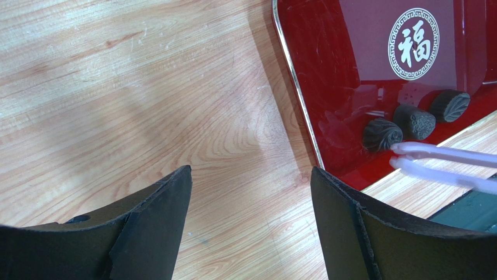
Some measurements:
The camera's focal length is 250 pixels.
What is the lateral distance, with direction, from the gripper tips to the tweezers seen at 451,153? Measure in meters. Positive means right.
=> 0.201
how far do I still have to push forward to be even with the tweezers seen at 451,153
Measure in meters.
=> 0.074
